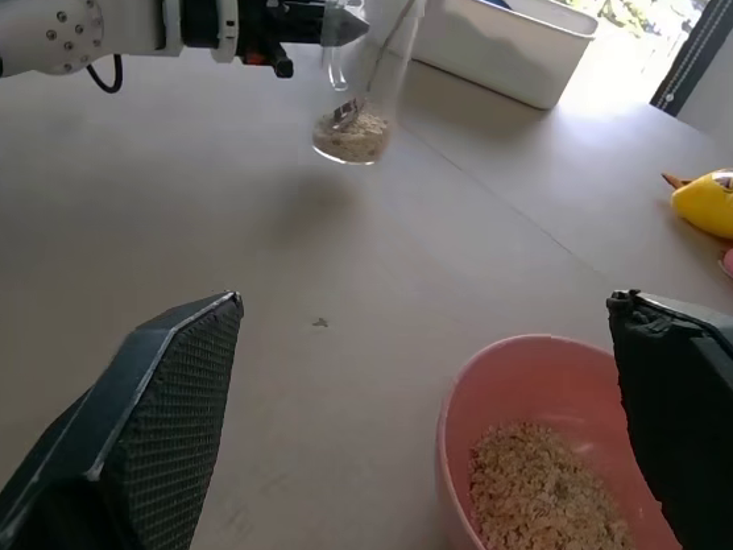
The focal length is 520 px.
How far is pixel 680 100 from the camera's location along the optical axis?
0.827 metres

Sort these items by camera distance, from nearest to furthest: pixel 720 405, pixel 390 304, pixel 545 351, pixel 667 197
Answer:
1. pixel 720 405
2. pixel 545 351
3. pixel 390 304
4. pixel 667 197

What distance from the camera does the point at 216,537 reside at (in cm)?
19.8

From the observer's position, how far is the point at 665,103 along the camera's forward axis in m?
0.837

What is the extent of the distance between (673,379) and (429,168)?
15.06 inches

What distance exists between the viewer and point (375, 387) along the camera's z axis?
26.2 centimetres

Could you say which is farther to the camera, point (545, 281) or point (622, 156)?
point (622, 156)

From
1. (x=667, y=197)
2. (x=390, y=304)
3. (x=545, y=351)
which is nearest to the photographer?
(x=545, y=351)

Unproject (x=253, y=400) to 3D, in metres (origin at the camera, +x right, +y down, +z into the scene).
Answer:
(-0.052, 0.059, 0.244)

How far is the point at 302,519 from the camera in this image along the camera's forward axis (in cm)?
20.9

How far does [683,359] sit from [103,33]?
1.160 feet

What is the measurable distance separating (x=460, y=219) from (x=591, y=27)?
0.354 metres

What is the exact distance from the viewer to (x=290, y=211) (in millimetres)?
363

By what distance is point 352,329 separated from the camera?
290 millimetres

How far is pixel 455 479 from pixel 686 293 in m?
0.260

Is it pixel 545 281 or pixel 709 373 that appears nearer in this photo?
pixel 709 373

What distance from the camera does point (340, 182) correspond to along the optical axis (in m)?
0.400

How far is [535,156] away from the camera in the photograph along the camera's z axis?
0.503m

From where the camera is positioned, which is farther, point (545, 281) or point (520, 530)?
point (545, 281)

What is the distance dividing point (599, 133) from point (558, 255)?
0.276m

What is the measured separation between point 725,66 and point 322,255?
0.815 metres

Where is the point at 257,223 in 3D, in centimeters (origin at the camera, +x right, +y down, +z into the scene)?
(-7.1, -3.3, 34.6)

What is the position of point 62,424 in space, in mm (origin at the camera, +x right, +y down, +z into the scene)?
(-36, 17, 61)
